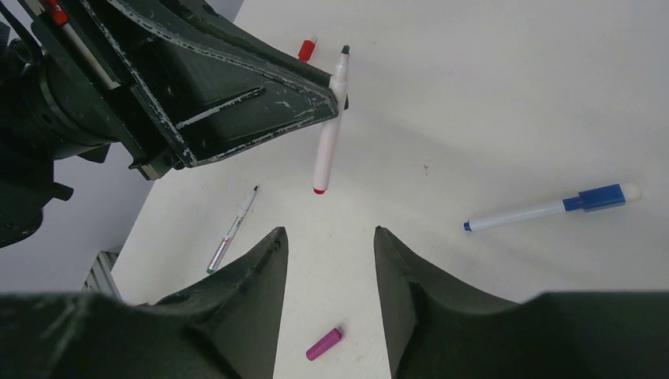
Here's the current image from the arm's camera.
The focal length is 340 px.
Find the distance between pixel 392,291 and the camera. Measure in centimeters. Close to 9.8 centimeters.
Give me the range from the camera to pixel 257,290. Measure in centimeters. Approximately 8.6 centimeters.
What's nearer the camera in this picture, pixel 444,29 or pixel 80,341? The nearer one is pixel 80,341.
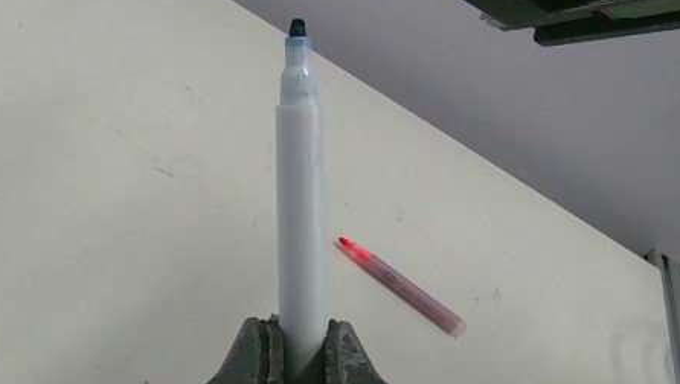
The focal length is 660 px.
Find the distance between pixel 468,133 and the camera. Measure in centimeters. Close to 71.2 centimeters.
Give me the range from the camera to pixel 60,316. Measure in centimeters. Approximately 31.6 centimeters.
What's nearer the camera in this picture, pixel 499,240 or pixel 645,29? The nearer one is pixel 645,29.
